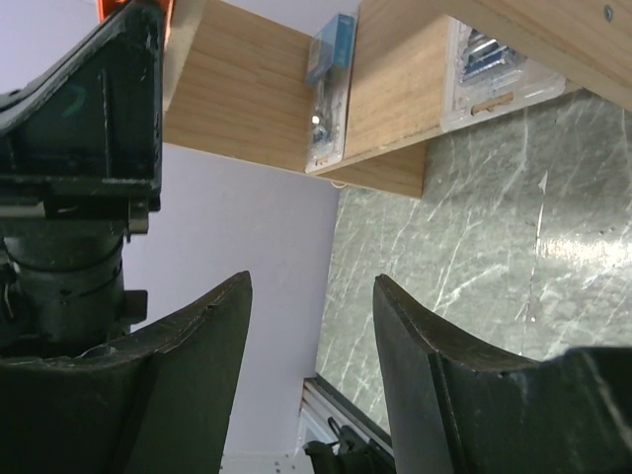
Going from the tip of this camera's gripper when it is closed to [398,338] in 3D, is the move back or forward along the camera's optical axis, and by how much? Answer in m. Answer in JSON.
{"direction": "back", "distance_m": 0.055}

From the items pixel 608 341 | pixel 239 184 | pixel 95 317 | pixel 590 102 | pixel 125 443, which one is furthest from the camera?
pixel 239 184

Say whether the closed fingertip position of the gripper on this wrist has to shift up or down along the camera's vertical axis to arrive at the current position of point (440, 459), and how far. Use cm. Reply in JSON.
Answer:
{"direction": "down", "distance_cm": 2.2}

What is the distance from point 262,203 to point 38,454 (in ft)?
2.72

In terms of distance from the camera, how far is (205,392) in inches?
3.69

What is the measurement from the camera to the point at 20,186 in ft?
0.56

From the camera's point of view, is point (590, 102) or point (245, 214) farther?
point (245, 214)

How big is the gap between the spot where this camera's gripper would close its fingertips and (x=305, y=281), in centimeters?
77.7

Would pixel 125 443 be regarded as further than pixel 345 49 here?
No

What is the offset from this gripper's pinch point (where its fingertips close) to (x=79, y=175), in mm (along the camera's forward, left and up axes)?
(32, 110, 47)

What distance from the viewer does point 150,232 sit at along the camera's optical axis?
2.501ft

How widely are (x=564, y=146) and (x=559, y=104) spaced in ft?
0.18

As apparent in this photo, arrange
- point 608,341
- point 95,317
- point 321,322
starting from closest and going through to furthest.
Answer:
point 95,317, point 608,341, point 321,322

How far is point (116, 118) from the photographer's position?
17.9 centimetres

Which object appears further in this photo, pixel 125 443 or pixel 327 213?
pixel 327 213

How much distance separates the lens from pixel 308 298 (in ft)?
3.04

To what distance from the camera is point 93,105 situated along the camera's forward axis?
17.3 cm

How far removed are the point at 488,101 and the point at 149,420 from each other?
28.8cm

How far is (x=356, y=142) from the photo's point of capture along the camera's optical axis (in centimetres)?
43.9

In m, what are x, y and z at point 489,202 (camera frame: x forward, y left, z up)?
(0.529, -0.227, 0.044)

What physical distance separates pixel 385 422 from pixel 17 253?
0.62 m

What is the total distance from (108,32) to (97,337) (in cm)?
18.6

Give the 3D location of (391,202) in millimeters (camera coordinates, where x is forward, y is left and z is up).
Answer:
(727, -128, 60)

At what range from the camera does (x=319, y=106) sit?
0.51 metres

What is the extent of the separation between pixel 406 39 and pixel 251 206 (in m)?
0.55

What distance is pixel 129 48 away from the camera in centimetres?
16.8

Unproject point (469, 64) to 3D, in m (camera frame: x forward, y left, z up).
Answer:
(0.293, -0.111, 0.130)
